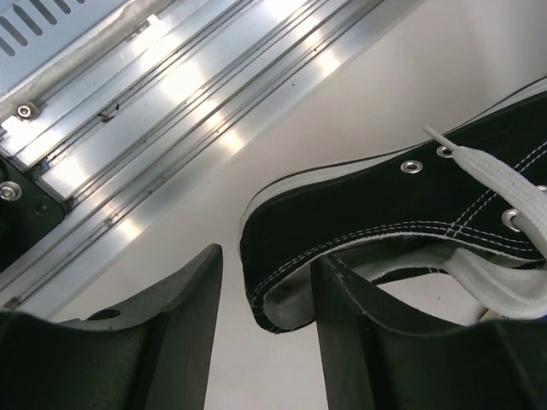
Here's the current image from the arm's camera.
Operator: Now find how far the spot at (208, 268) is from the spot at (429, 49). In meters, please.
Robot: Close to 0.309 m.
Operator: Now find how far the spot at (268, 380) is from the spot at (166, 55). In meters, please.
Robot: Close to 0.316 m.
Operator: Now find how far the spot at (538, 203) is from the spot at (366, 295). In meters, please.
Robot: Close to 0.073 m.
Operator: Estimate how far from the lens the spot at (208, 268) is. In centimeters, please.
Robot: Around 11.1 cm.
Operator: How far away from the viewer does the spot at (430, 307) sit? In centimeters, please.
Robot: About 40.2 cm.
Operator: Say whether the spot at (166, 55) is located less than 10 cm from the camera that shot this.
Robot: no
